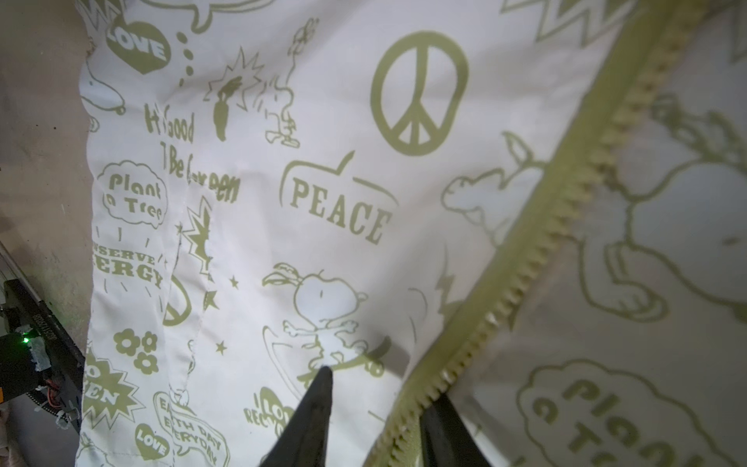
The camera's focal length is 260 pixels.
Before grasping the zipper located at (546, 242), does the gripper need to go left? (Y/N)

N

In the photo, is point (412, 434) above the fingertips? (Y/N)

N

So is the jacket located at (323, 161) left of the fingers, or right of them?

Left

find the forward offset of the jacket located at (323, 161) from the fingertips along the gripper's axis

35 millimeters

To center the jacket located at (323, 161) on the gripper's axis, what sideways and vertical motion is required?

Left: 19 millimeters / up: 67 millimeters

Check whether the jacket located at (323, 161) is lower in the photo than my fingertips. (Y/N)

N

